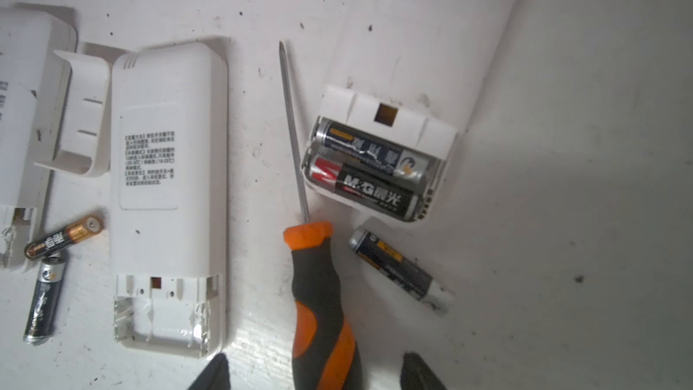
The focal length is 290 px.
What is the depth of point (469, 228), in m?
0.11
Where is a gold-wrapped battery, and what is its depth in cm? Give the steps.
Location: (76, 232)
Endpoints: (26, 256), (101, 220)
Span in pixels = sqrt((101 - 26)**2 + (256 - 220)**2) = 83 px
Actual span ~ 4.4 cm
Depth = focal length * actual span / span in pixels = 290 * 4.4 / 83 = 15.4 cm
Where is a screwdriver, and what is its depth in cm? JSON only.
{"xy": [326, 352], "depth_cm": 10.2}
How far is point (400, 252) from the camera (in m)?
0.12
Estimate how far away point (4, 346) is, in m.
0.17
